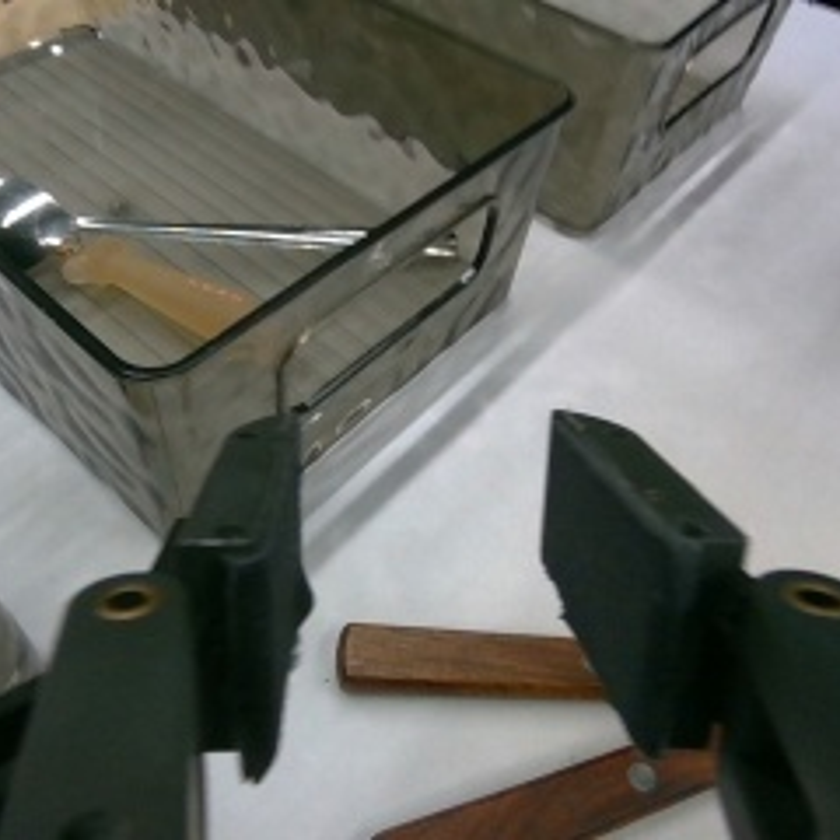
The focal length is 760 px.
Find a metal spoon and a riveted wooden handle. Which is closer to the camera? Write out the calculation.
Metal spoon: pixel (12, 211), depth ≈ 25.1 cm
Riveted wooden handle: pixel (407, 659), depth ≈ 18.1 cm
Compare the depths: 18.1 < 25.1
Closer to the camera: riveted wooden handle
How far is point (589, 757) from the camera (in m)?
0.180
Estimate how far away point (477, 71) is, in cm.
22.8
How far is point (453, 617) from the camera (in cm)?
19.9
